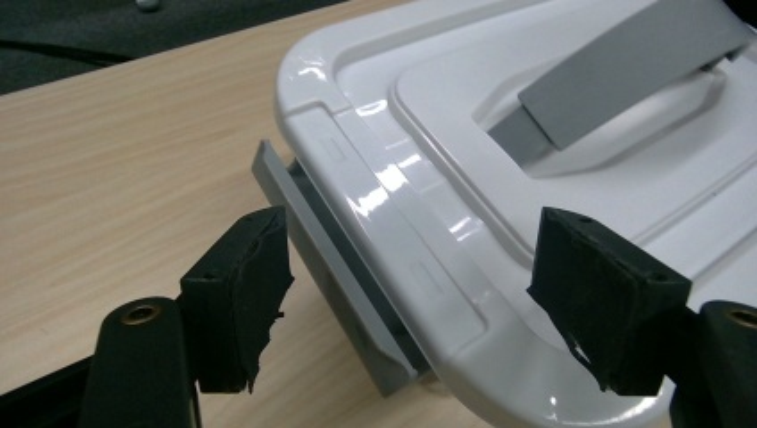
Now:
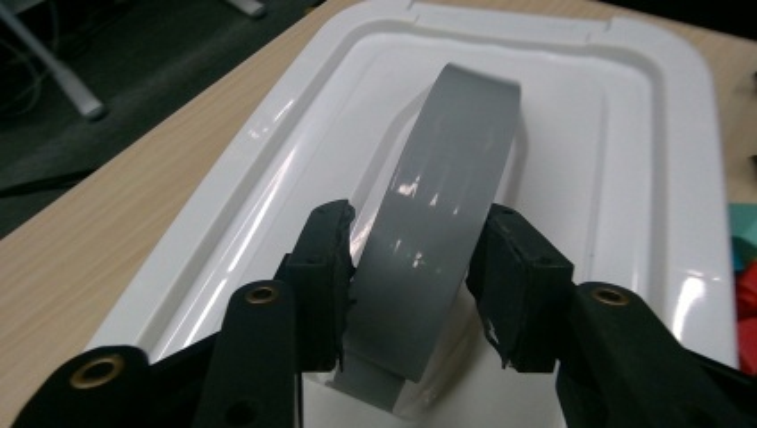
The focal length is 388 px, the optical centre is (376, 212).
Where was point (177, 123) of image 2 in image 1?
[285, 28]
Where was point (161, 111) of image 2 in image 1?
[214, 27]
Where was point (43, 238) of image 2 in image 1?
[131, 85]
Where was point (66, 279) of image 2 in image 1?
[148, 129]
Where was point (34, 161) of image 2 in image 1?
[72, 28]
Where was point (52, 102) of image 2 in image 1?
out of view
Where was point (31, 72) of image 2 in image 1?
out of view
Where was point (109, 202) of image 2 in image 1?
[204, 75]
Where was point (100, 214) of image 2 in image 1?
[193, 83]
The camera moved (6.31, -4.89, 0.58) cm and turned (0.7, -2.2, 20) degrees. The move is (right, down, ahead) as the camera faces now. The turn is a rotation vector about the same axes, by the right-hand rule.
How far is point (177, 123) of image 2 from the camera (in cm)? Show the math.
Match in image 1: (285, 28)
Lens distortion: small
Without the rotation = (285, 28) rotated by (-0.7, 2.2, -20) degrees = (245, 75)
Parallax in x = 245 − 177 = 68 px
Pixels from centre = 245 − 376 = -131 px
Depth = (focal length × move right − pixels from centre × move ahead) ÷ parallax = (388 × 6.31 − (-131) × 0.58) ÷ 68 = (2448.28 − (-75.98)) ÷ 68 = 2524.26 ÷ 68 = 37.1 cm
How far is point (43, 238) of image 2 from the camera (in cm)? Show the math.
Match in image 1: (131, 85)
Lens distortion: small
Without the rotation = (131, 85) rotated by (-0.7, 2.2, -20) degrees = (125, 179)
Parallax in x = 125 − 43 = 82 px
Pixels from centre = 125 − 376 = -251 px
Depth = (focal length × move right − pixels from centre × move ahead) ÷ parallax = (388 × 6.31 − (-251) × 0.58) ÷ 82 = (2448.28 − (-145.58)) ÷ 82 = 2593.86 ÷ 82 = 31.6 cm
